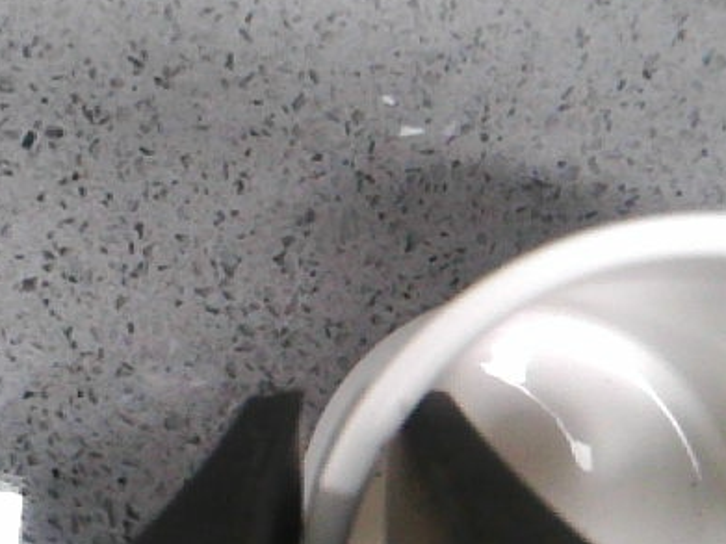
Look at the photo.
The mug at column 680, row 453 lies at roughly 17.2 cm from the camera.
Point column 725, row 494 and the mug at column 680, row 453 are 1.0 cm apart.
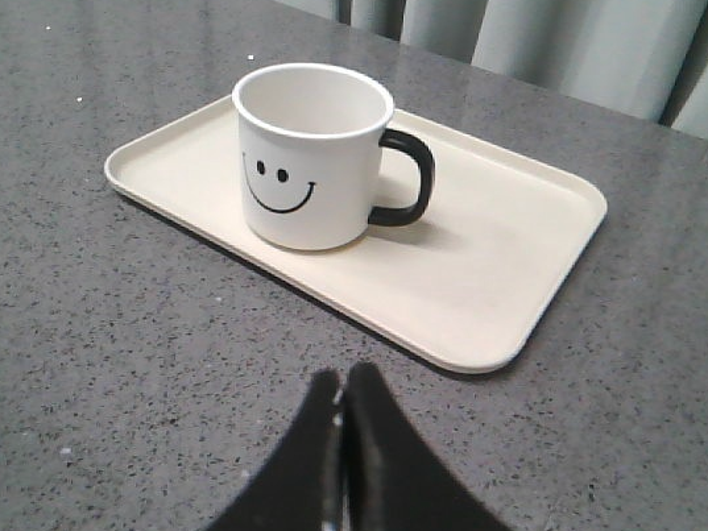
Point column 654, row 394 lies at roughly 34.8 cm from the camera.
The mug at column 310, row 157 and point column 8, row 507 are 21.3 cm apart.
